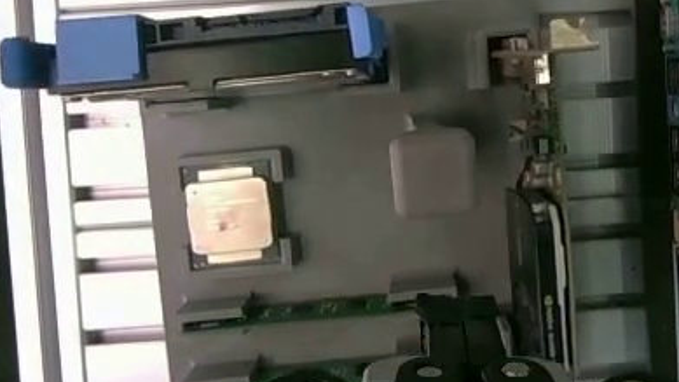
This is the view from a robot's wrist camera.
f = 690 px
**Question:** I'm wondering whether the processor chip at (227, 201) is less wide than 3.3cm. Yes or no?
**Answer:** No

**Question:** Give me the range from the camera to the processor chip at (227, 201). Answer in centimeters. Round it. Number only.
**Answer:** 36

